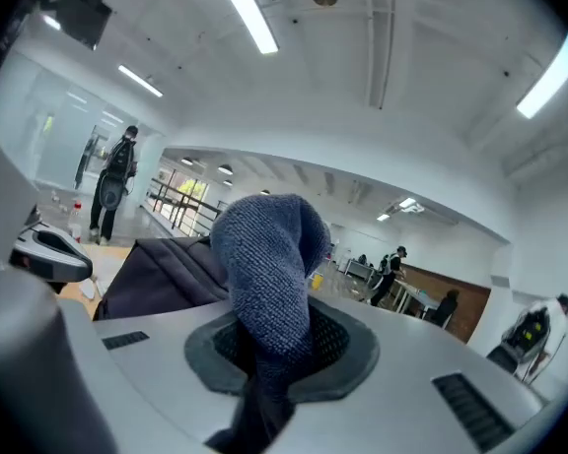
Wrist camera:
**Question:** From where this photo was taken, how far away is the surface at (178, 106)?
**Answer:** approx. 2.962 meters

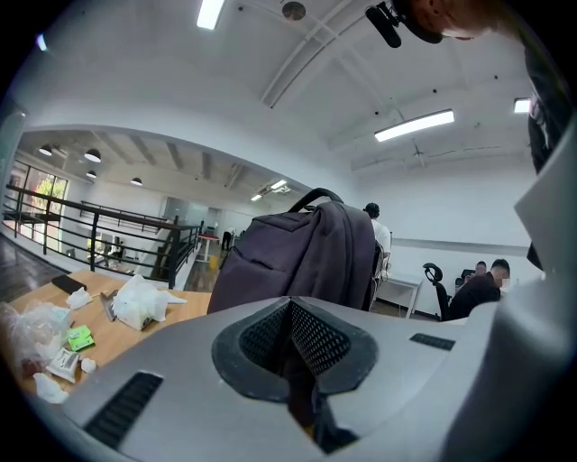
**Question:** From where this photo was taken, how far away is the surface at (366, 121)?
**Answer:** approx. 1.942 meters

